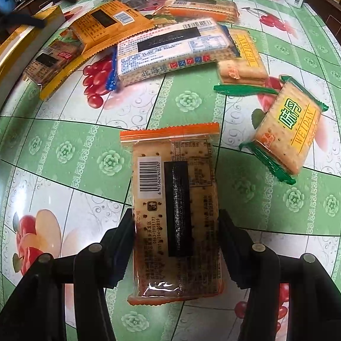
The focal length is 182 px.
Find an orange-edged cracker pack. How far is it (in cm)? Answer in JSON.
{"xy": [173, 210], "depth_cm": 10.2}
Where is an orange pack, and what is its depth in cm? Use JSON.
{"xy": [108, 25], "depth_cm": 13.7}
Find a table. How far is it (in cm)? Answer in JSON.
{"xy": [52, 151], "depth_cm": 13.8}
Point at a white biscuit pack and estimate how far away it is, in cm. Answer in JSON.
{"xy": [167, 51], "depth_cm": 12.7}
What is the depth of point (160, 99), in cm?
14.7
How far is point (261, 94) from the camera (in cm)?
14.6
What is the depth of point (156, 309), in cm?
10.2
